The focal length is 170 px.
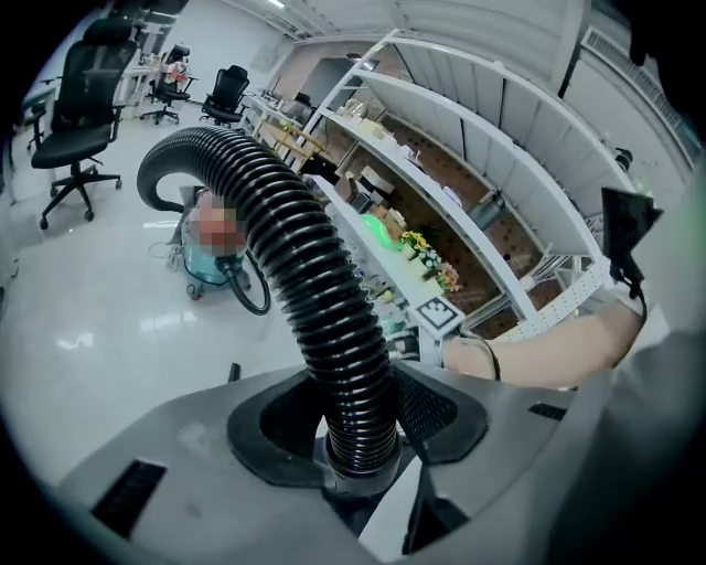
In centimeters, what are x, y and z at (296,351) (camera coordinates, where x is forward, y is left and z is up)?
(86.3, 34.3, -38.5)

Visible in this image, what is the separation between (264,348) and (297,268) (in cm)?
88.9

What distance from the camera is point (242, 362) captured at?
64.2cm

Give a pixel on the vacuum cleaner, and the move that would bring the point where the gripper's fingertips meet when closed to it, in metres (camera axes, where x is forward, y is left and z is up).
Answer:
[205,266], offset (0.487, 0.689, 0.125)

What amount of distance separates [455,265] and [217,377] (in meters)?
1.652

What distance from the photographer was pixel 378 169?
1.468m

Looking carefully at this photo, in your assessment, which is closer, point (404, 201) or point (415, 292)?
point (415, 292)

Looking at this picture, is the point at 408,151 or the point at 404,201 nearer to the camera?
the point at 408,151

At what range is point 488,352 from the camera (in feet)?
0.656

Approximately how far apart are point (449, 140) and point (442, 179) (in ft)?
1.050

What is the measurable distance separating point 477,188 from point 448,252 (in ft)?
1.862

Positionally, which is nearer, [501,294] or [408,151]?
[408,151]

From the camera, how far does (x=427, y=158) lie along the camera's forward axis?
1.201 meters

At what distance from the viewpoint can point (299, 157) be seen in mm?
1183

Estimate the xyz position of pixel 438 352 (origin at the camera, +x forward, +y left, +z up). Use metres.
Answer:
(0.197, -0.105, -0.092)

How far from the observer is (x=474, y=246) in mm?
1087

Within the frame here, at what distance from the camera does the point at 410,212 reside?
138.2 cm

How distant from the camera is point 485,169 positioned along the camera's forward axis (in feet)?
2.779
